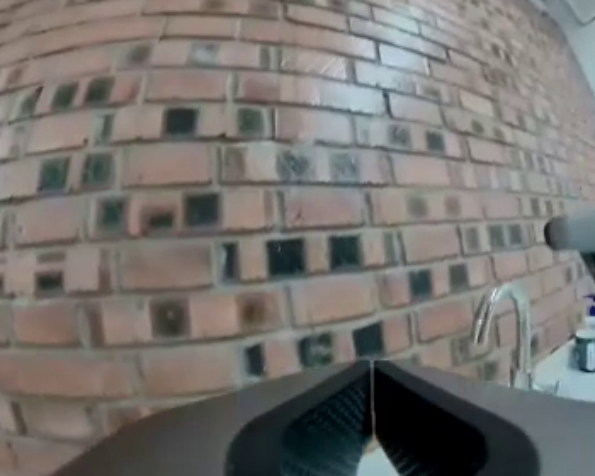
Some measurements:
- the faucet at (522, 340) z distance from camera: 285 millimetres
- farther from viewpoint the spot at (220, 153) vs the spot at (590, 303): the spot at (590, 303)
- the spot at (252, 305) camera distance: 307 millimetres
